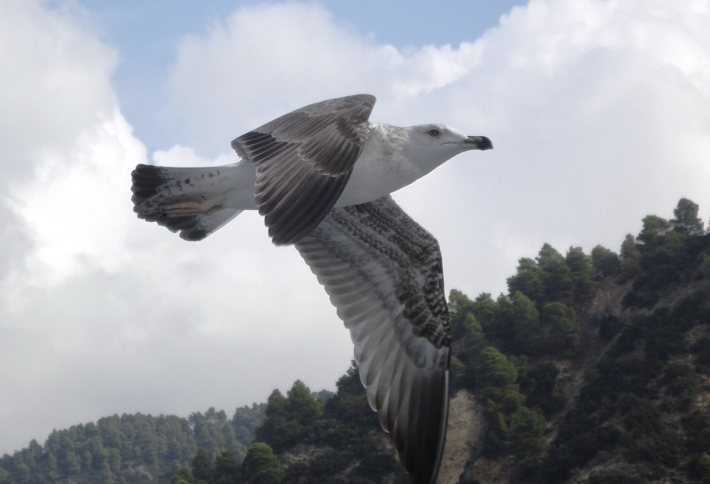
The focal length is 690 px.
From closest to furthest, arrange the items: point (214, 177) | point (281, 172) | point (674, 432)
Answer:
point (281, 172)
point (214, 177)
point (674, 432)

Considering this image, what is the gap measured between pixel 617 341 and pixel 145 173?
51550 millimetres

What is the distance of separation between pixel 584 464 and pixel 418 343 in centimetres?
4068

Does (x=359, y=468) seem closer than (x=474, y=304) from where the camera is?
Yes

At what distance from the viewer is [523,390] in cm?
5406

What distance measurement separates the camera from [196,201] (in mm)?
6363

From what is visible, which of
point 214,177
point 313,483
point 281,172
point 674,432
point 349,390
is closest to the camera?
point 281,172

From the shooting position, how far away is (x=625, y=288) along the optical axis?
194ft

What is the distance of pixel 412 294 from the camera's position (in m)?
7.11

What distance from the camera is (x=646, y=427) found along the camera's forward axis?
41.2m

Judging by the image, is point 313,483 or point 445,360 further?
point 313,483

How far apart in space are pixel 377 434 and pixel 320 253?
155 feet

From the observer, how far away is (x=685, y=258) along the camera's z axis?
184 feet

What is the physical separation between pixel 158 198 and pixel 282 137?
1.88 meters

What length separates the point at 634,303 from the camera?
55.4 metres

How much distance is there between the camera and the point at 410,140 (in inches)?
244

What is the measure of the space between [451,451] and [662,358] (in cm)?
1610

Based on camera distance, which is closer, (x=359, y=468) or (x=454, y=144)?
(x=454, y=144)

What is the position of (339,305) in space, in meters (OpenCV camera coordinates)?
(-0.15, 0.65, 7.03)

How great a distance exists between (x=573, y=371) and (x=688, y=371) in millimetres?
10978

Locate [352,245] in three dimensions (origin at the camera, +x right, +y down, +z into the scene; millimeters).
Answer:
(-22, 32, 7227)

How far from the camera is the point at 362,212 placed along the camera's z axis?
715 centimetres

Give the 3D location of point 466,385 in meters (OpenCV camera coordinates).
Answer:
(8.88, 11.39, 55.12)
